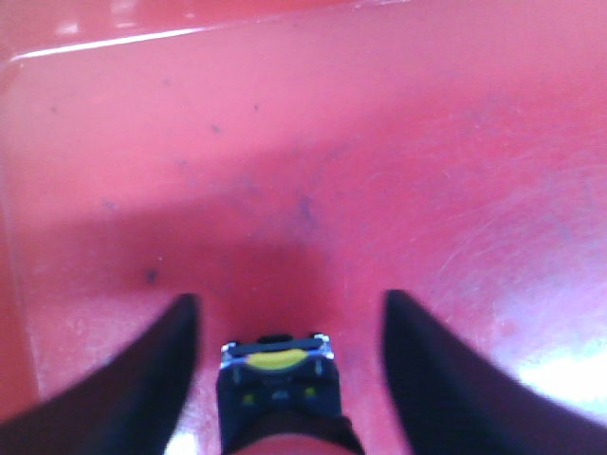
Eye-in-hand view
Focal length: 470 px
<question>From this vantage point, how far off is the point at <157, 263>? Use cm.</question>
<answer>About 14.5 cm.</answer>
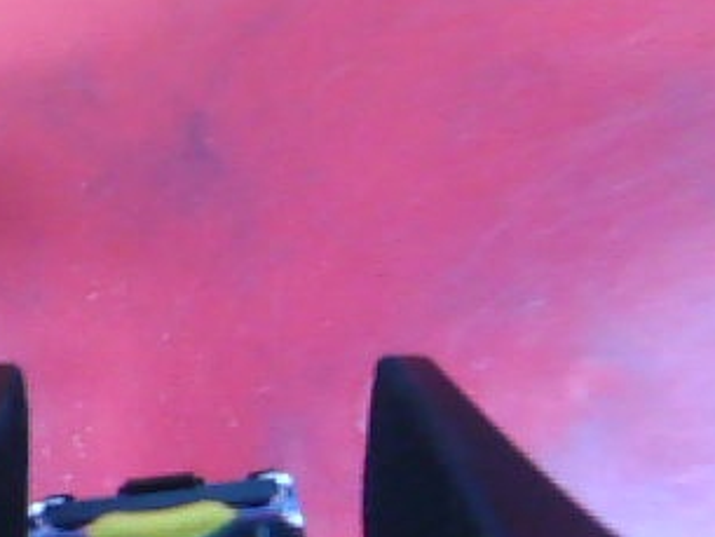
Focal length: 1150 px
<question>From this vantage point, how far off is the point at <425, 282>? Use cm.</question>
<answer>About 18.9 cm.</answer>
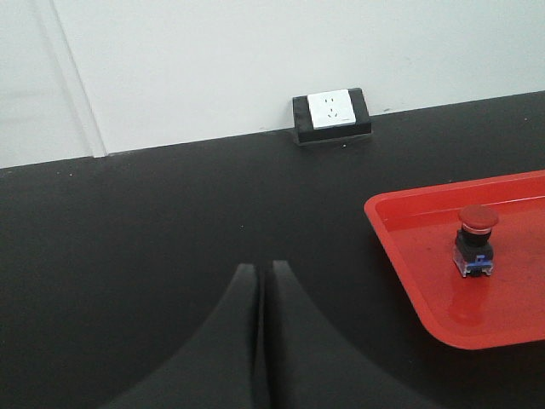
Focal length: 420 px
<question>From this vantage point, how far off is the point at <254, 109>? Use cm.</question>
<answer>About 89.3 cm.</answer>
